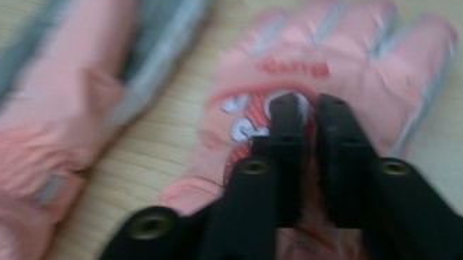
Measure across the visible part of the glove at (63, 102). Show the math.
Physical size ~ 5.2 cm
Edge pixels: (20, 71), (112, 137)
Size in the image = sqrt((112 - 20)**2 + (137 - 71)**2) = 113 px
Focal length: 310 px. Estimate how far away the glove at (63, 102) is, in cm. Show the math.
Depth = focal length * physical size / size in the image = 310 * 5.2 / 113 = 14.3 cm
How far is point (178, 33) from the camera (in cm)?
17.2
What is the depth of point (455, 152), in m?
0.150
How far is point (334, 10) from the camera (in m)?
0.168
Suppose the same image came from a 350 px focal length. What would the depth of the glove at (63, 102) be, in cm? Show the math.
Depth = focal length * physical size / size in the image = 350 * 5.2 / 113 = 16.1 cm
